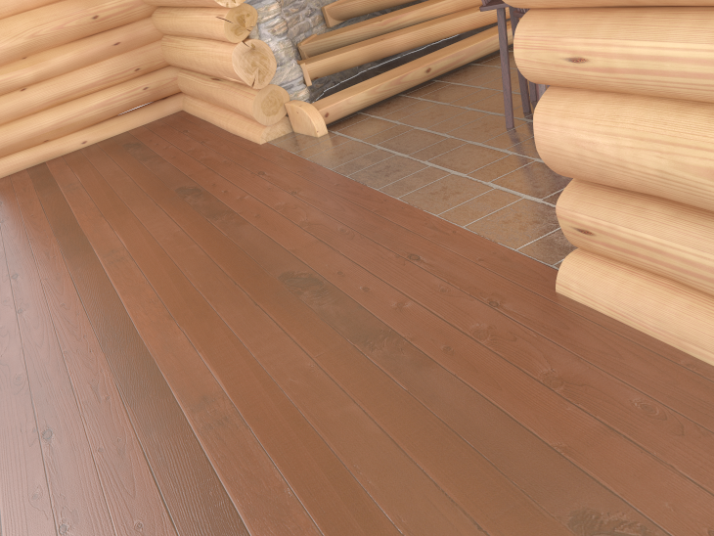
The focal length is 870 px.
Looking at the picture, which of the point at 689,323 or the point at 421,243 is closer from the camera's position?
the point at 689,323

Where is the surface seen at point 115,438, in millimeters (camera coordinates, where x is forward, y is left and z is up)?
(3766, 1021, -724)

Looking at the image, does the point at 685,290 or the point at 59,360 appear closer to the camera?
the point at 685,290

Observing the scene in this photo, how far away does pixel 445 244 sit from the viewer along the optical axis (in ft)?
14.9

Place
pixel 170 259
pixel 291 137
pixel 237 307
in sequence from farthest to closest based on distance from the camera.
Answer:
pixel 291 137
pixel 170 259
pixel 237 307

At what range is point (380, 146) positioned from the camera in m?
6.54

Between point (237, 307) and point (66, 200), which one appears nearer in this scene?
point (237, 307)

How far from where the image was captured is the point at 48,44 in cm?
965

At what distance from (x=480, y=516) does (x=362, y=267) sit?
2.14m

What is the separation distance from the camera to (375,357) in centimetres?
370

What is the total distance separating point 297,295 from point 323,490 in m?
1.66

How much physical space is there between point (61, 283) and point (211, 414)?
262 cm

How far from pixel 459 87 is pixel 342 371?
172 inches

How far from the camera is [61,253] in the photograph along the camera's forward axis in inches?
256

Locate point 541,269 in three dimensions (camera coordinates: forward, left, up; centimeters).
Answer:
(395, -85, -1)

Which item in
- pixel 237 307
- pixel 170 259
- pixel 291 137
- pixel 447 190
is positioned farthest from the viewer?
pixel 291 137

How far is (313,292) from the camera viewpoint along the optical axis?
4497 millimetres

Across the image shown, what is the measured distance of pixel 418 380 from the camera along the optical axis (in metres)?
3.43

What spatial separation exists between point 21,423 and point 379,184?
2.65m

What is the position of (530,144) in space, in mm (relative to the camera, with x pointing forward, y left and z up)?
(5554, -1125, 802)

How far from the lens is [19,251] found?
689 centimetres

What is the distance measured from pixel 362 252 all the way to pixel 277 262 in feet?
1.81

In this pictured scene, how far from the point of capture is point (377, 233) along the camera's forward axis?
16.3ft
